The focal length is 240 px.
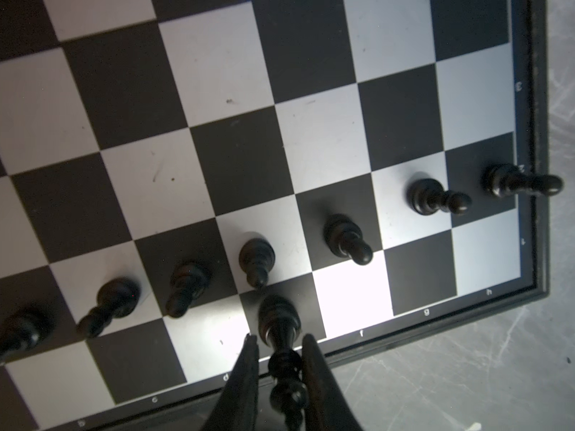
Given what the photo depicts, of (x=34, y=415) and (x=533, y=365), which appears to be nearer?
(x=34, y=415)

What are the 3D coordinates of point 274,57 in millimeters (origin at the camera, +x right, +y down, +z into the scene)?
(-5, -59, 95)

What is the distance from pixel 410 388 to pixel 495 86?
170mm

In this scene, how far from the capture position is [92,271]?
0.102 meters

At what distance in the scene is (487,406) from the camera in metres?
0.176

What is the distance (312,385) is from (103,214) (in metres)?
0.099

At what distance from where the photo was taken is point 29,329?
98 mm

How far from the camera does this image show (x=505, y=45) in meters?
0.107

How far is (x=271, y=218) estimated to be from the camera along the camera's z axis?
0.352ft

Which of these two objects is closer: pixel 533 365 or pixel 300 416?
pixel 300 416

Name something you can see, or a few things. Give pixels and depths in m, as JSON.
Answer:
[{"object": "board", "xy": [205, 131], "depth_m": 0.097}, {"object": "black pawns", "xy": [348, 239], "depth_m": 0.102}]

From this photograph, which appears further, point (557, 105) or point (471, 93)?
point (557, 105)

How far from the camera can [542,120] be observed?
115mm

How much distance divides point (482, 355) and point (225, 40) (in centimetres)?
22.8

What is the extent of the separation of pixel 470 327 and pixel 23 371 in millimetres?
243

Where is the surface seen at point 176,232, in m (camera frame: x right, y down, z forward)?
(-0.048, 0.007, 0.103)

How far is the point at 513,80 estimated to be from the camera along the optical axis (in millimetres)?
111

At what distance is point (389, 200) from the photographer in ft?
0.372
